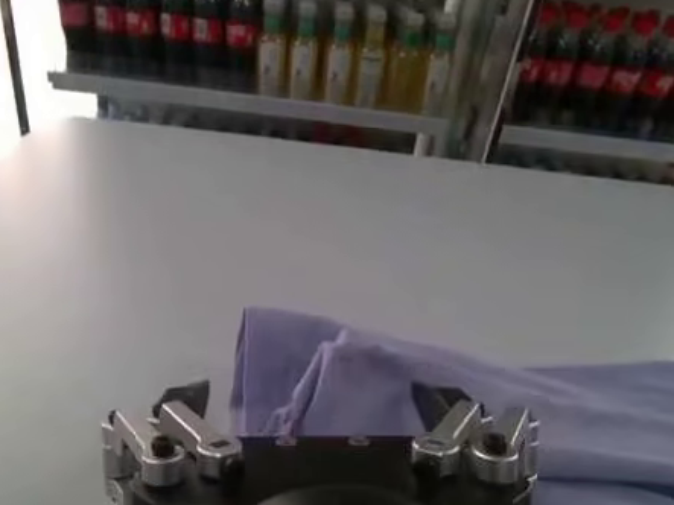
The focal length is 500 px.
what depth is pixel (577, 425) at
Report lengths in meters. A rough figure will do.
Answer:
About 0.28 m.
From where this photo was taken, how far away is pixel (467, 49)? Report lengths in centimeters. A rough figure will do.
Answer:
I'd estimate 109 cm.
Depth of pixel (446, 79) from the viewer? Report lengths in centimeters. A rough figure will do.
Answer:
The camera is 112 cm from pixel (446, 79).
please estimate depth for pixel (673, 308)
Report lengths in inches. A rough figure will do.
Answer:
Its depth is about 16 in.
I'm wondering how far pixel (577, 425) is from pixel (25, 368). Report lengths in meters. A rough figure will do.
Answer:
approx 0.30 m
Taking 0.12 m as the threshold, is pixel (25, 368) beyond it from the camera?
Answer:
Yes
